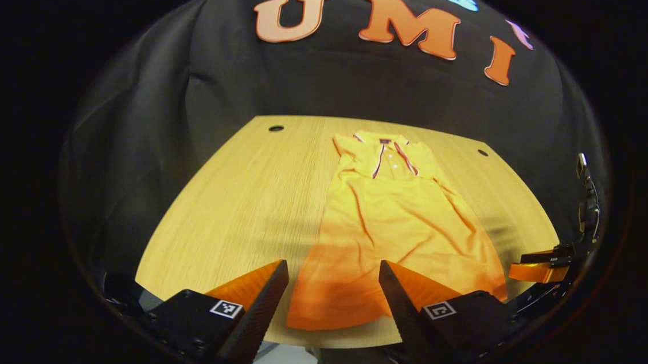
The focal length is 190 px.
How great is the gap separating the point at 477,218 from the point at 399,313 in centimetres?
37.4

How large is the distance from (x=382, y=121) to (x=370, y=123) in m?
0.065

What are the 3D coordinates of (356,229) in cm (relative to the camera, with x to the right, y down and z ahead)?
(5.3, 8.9, 29.1)

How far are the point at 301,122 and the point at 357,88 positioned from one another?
26.9cm

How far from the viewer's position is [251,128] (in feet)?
2.084

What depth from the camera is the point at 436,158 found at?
0.497 m

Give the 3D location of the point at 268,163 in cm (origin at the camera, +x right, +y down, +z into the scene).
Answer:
(-13.9, -5.1, 44.0)

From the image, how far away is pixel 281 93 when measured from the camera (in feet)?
2.185

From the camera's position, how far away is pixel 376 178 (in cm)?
39.7

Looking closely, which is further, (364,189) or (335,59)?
(335,59)

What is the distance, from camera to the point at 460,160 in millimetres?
504

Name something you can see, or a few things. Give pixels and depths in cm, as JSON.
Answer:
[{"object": "pale wood-grain desk", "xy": [236, 206], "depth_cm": 32.4}]

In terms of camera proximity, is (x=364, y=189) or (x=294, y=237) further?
(x=364, y=189)

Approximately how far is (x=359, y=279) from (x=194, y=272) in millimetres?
261

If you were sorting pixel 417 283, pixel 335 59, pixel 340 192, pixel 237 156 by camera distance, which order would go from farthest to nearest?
pixel 335 59, pixel 237 156, pixel 340 192, pixel 417 283

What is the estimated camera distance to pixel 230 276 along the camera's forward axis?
212 mm

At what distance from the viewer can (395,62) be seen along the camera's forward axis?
49.9 cm

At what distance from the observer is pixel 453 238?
0.262 metres
